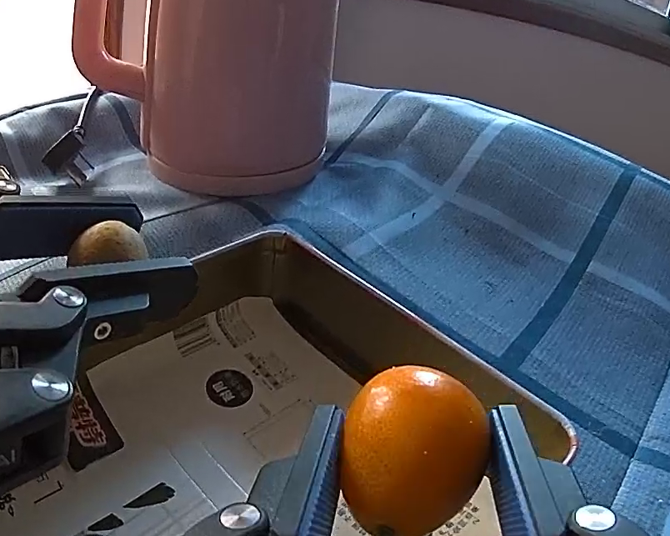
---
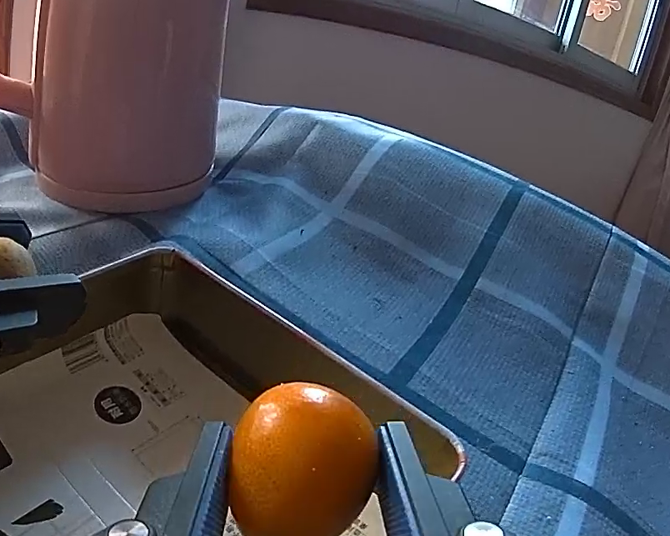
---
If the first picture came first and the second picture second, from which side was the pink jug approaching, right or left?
Right.
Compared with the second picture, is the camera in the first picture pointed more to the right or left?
Left.
